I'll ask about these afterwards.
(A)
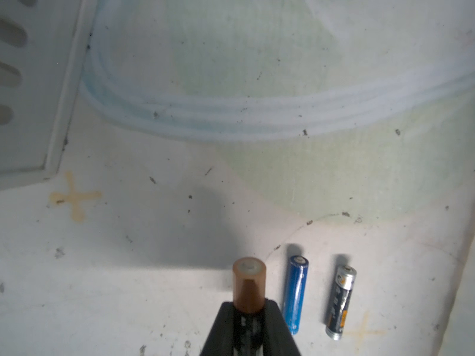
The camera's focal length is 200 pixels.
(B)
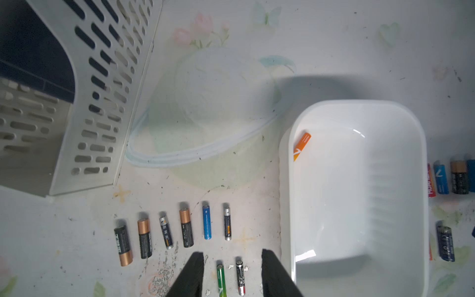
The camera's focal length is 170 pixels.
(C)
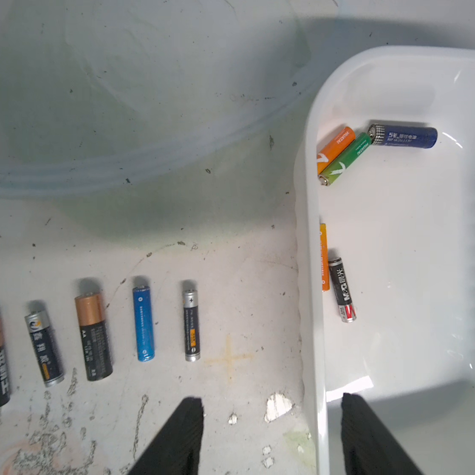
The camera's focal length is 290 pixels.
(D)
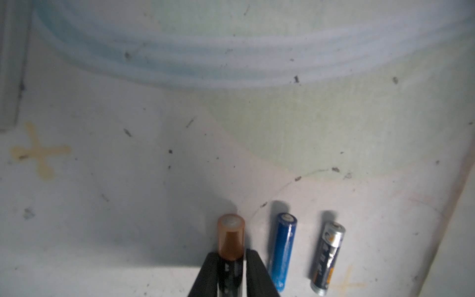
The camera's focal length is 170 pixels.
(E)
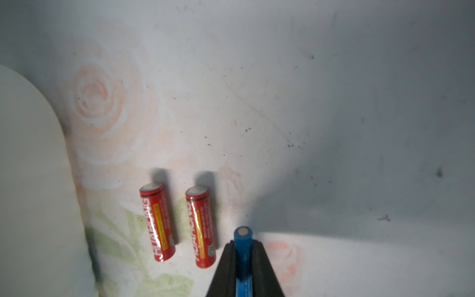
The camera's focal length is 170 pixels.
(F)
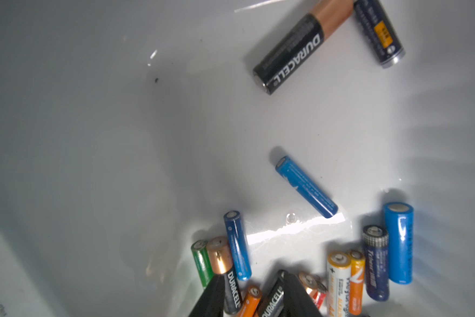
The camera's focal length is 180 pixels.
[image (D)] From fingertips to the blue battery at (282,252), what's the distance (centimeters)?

2.7 centimeters.

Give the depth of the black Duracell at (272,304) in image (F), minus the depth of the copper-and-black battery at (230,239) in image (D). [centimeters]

4.0 centimeters.

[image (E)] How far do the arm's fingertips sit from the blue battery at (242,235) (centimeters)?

1.2 centimeters.

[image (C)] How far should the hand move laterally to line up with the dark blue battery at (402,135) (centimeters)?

8.9 centimeters to the right.

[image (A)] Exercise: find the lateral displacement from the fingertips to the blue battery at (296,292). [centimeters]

2.6 centimeters to the right.

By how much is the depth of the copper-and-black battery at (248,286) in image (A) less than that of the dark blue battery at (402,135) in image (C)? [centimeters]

11.6 centimeters.

